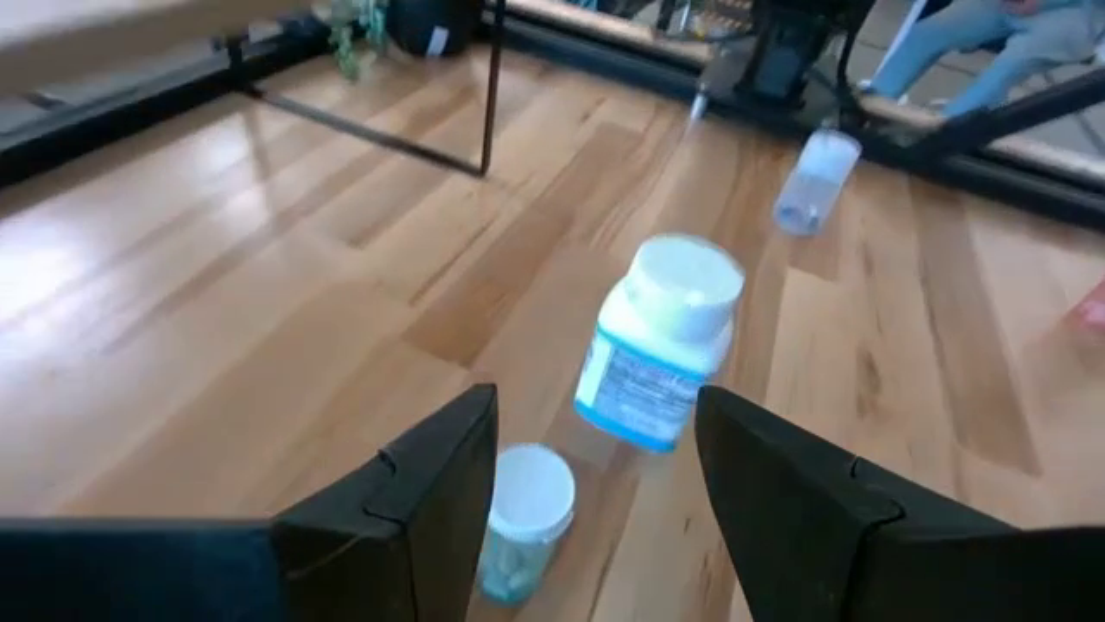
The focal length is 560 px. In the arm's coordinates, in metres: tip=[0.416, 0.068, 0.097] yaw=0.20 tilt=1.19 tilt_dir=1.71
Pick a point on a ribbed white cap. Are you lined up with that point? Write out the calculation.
Ribbed white cap: pixel (684, 279)
Going straight down, the gripper lands at: (564, 543)
Error right in the picture: about 0.039 m
Error up in the picture: about 0.084 m
Picture right, in the arm's axes = (cos(yaw), sin(yaw)) = (cos(0.20), sin(0.20)) = (0.980, 0.199)
Picture up, in the arm's axes = (-sin(yaw), cos(yaw)) = (-0.199, 0.980)
Move = error right * picture right + error up * picture up = 0.039 * (0.980, 0.199) + 0.084 * (-0.199, 0.980) = (0.022, 0.090) m
New position = tip + move = (0.416, 0.068) + (0.022, 0.090) = (0.438, 0.158) m
Length of the move = sqrt(0.022^2 + 0.090^2) = 0.093 m
Lined up (within 0.02 m)? 0.093 >= 0.02, so no
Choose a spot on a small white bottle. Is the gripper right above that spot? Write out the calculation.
Small white bottle: pixel (662, 339)
Going straight down, the gripper lands at: (564, 543)
Error right in the picture: about 0.035 m
Error up in the picture: about 0.073 m
Picture right, in the arm's axes = (cos(yaw), sin(yaw)) = (cos(0.20), sin(0.20)) = (0.980, 0.199)
Picture up, in the arm's axes = (-sin(yaw), cos(yaw)) = (-0.199, 0.980)
Move = error right * picture right + error up * picture up = 0.035 * (0.980, 0.199) + 0.073 * (-0.199, 0.980) = (0.020, 0.079) m
New position = tip + move = (0.416, 0.068) + (0.020, 0.079) = (0.436, 0.147) m
Length of the move = sqrt(0.020^2 + 0.079^2) = 0.081 m
Lined up (within 0.02 m)? 0.081 >= 0.02, so no
